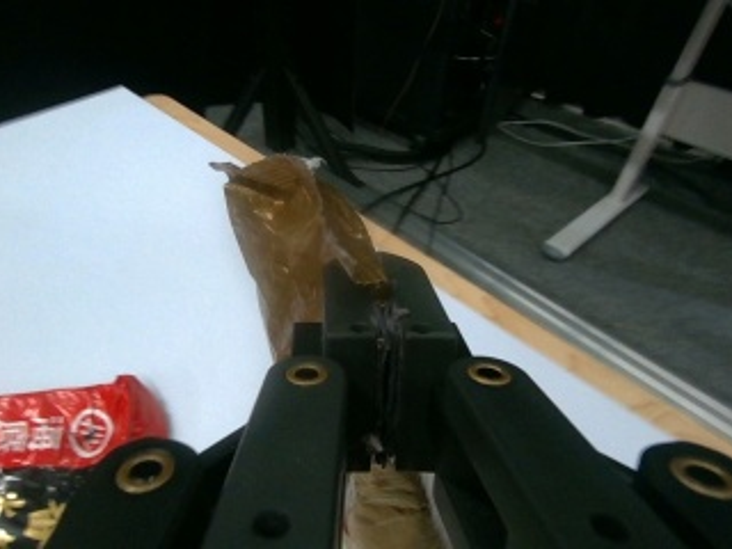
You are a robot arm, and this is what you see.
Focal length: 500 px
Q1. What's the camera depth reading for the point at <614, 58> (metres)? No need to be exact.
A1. I'd say 1.9m.

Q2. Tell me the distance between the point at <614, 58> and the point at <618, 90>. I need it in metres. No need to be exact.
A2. That's roughly 0.1m.

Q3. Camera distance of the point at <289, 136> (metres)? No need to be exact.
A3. Depth: 1.7m.

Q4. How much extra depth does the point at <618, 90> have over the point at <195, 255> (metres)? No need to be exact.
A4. Estimated 1.5m.

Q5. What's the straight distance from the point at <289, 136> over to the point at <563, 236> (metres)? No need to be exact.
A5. I get 0.9m.

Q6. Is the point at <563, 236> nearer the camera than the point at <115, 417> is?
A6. nope

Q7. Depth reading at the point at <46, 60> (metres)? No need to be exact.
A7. Maybe 1.1m.

